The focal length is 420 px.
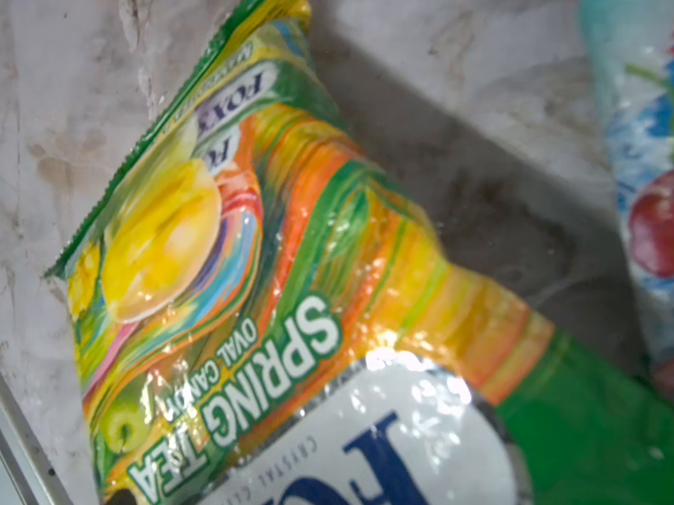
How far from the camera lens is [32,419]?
6.94 inches

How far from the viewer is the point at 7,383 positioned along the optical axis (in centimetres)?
18.5

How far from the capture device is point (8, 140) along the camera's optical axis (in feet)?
0.653

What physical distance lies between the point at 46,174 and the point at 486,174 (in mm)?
193

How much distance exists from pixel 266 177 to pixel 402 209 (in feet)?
0.100

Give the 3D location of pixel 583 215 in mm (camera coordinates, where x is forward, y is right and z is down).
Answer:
(109, 57, -8)

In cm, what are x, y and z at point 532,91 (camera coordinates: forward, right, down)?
(11.5, 4.8, -3.8)

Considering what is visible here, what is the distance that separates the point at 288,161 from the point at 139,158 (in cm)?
6.1

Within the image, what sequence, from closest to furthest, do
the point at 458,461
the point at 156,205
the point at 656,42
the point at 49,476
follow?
the point at 458,461 < the point at 656,42 < the point at 156,205 < the point at 49,476

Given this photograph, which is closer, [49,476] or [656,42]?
[656,42]

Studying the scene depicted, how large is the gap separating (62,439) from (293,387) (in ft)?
0.518

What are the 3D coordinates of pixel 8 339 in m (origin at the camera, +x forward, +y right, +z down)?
(0.187, -0.166, 0.041)

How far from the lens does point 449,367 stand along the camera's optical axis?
0.066 meters

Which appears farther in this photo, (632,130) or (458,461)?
(632,130)

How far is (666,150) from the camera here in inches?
3.35

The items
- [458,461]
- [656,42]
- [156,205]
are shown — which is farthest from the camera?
[156,205]

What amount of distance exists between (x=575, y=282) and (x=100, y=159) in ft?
0.585

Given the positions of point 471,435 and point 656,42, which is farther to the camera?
point 656,42

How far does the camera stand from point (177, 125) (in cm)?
11.5

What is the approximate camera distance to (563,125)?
0.112 metres

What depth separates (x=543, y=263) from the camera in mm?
111

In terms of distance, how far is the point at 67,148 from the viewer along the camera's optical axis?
0.181m

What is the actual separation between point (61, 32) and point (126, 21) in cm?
4.6
